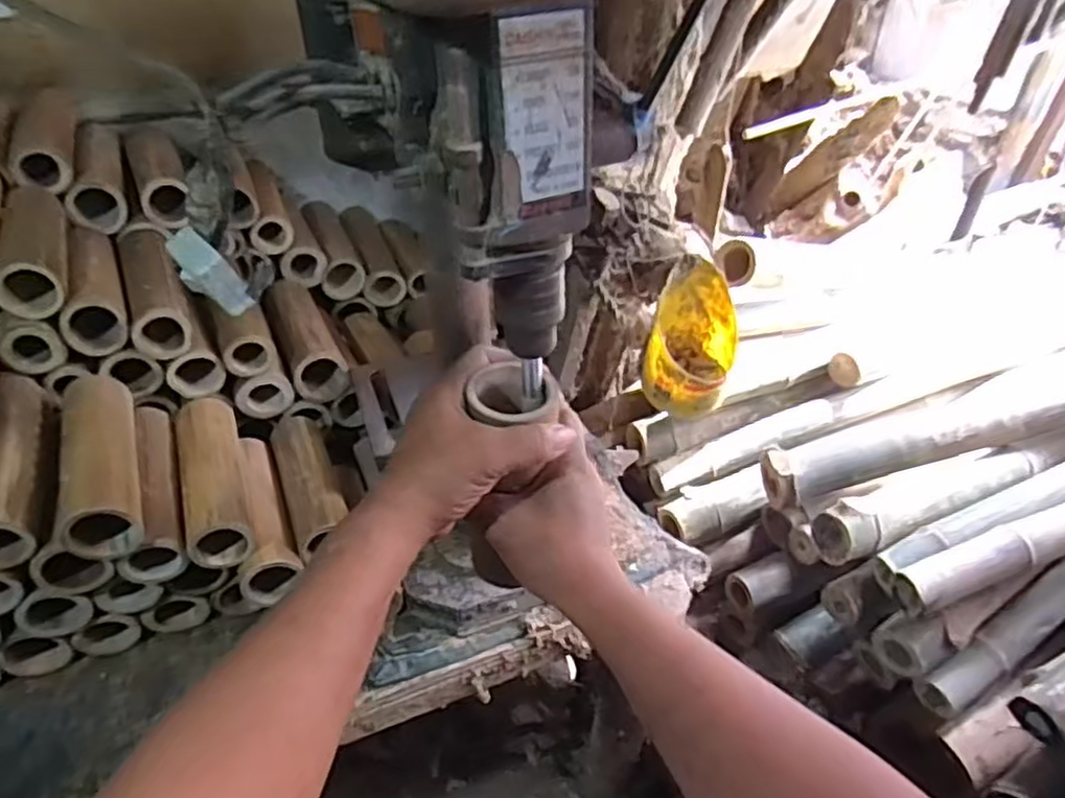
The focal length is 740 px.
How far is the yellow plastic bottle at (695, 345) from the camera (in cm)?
78.0
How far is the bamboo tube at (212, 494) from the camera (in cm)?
67.7
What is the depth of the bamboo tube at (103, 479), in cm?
61.7
